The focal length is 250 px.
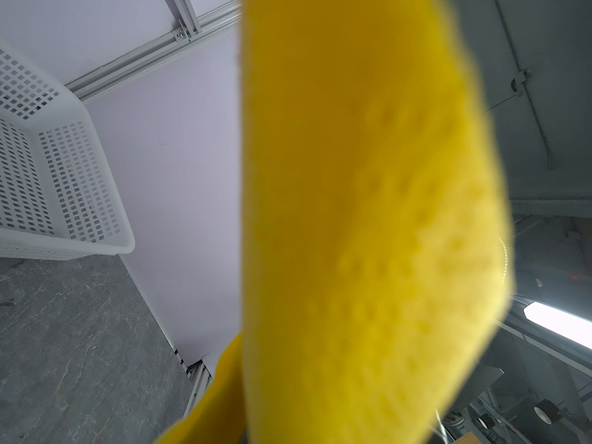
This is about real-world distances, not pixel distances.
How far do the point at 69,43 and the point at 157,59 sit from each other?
16.7 centimetres

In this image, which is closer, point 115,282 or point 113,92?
point 115,282

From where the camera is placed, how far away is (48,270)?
15.40 inches

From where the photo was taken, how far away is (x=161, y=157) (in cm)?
63.6

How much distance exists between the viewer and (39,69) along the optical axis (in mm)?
421

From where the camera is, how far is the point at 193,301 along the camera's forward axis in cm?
69.2

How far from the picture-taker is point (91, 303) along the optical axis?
0.440 m

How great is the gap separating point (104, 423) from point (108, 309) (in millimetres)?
180

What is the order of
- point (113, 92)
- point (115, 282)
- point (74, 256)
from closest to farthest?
point (74, 256) < point (115, 282) < point (113, 92)

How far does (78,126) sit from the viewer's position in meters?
0.498

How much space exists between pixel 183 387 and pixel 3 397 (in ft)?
1.189

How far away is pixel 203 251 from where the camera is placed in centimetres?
68.1

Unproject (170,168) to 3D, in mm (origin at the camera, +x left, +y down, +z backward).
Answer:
(330, -132, -643)

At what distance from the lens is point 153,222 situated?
64.9cm

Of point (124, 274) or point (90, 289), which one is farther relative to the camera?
point (124, 274)

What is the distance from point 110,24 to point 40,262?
0.465 meters

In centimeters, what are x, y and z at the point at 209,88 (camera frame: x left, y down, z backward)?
(22.4, -32.3, -63.4)

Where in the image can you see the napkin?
(371,230)
